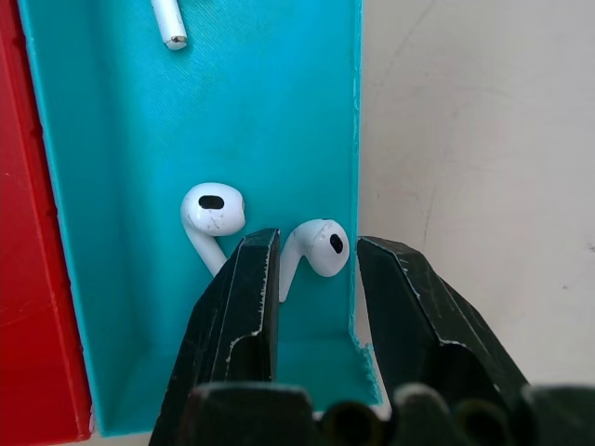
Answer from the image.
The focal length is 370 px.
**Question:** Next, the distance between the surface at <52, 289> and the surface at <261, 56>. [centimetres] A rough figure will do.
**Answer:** 8 centimetres

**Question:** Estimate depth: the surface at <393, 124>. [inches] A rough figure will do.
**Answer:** 5 inches

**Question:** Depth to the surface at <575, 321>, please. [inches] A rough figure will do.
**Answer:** 6 inches

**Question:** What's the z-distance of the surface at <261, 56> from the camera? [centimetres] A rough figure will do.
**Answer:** 11 centimetres

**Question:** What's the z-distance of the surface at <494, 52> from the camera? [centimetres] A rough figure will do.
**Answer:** 12 centimetres

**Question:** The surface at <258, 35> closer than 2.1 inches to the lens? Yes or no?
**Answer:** No

